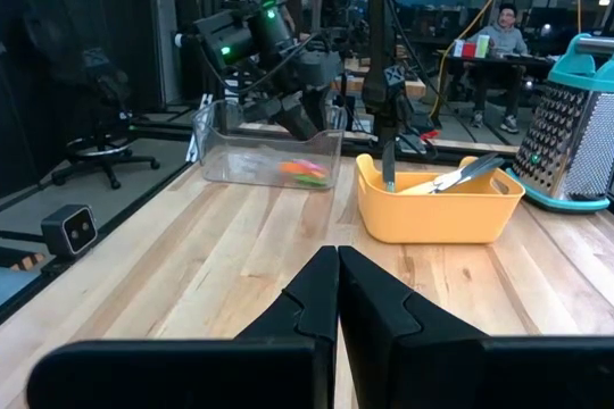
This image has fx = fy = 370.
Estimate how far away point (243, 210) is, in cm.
54.0
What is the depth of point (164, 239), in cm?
46.2
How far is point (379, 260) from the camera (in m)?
0.445
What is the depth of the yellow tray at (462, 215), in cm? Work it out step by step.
Real span ≈ 18.9 cm
Edges: (359, 196), (510, 213)
Apparent span = sqrt((510 - 359)^2 + (213 - 196)^2) = 152 px
Distance from the camera = focal length * real span / apparent span = 370 * 18.9 / 152 = 46.0 cm
